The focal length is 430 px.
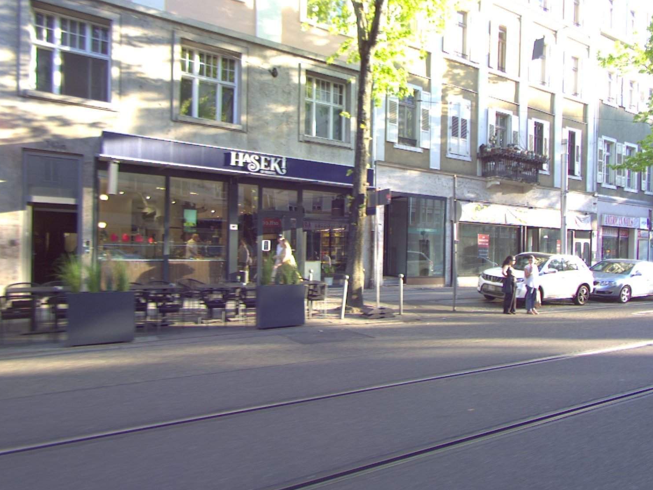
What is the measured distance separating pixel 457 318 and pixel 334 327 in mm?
3290

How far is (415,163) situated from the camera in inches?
664

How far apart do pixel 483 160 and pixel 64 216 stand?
18.9m

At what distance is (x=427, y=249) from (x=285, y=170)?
8.05 meters

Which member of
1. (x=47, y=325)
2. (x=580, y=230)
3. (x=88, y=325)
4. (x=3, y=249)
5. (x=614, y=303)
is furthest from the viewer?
(x=580, y=230)

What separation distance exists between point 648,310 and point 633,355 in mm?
6944

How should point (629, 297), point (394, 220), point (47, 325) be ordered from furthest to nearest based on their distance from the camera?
point (394, 220) > point (629, 297) > point (47, 325)

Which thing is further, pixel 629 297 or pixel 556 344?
pixel 629 297

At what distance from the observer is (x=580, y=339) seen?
306 inches

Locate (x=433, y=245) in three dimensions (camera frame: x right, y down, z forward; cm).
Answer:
(447, 3, 1819)

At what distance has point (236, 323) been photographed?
869cm

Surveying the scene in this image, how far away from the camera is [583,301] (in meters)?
14.7

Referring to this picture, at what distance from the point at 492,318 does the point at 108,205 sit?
46.7 feet

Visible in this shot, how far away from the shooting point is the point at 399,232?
19490 millimetres

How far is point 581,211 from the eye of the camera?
22.5 metres

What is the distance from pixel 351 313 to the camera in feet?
34.1

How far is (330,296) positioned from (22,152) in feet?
28.4

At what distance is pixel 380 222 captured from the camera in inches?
635

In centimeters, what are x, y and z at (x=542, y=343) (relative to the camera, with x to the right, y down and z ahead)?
(360, 157, 726)

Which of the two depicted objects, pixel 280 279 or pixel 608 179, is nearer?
pixel 280 279

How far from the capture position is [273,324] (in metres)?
8.57

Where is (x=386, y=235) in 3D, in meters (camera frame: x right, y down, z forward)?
(2.44, -0.37, 17.77)
